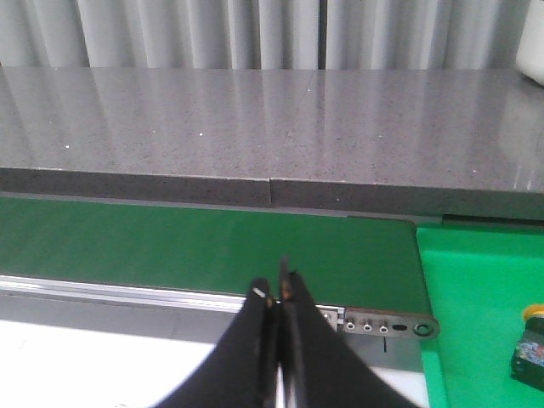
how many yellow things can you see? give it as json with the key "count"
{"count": 1}
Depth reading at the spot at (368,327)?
Somewhere near 0.377 metres.
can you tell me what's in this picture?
a dark gripper points toward a long dark green panel with a metal edge, with a speckled grey surface behind it, a bright green area on the right and a white surface in front.
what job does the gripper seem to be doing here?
not clear, no obvious task yet
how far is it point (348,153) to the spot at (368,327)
Around 0.303 metres, point to point.
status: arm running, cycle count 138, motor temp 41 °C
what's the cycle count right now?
138 cycles
